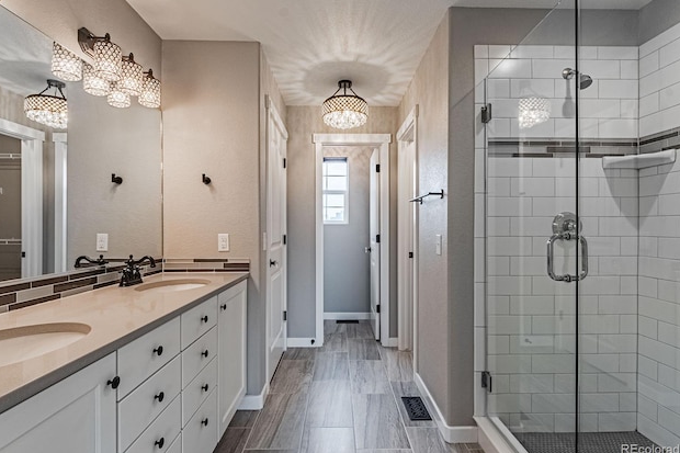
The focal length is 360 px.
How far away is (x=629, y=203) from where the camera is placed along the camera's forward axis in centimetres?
174

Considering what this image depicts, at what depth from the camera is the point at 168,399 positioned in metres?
1.35

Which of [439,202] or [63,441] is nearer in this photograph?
[63,441]

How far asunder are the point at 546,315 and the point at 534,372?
0.31m

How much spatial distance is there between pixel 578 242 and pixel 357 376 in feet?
6.50

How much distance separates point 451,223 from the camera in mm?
2074

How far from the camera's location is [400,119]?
11.7ft

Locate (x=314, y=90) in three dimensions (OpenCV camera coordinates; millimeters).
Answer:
(-236, -1246, 3257)

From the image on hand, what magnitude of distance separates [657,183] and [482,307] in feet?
3.40

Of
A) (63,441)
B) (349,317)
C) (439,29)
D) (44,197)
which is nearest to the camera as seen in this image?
(63,441)

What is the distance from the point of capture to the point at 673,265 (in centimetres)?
165

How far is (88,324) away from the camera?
1170 millimetres

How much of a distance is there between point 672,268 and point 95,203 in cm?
286

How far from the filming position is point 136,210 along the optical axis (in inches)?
86.4

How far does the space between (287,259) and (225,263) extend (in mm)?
1220

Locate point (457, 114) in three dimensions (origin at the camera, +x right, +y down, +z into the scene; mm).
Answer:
(685, -649, 2061)

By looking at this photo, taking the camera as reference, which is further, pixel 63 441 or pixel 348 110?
pixel 348 110

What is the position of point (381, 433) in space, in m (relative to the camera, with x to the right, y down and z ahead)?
(0.25, 1.24, 2.13)

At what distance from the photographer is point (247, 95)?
2430 millimetres

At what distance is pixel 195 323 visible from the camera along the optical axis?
1.60 metres

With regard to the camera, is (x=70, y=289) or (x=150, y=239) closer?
(x=70, y=289)

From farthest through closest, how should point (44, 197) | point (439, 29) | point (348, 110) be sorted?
1. point (348, 110)
2. point (439, 29)
3. point (44, 197)

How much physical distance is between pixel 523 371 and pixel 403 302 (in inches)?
68.0
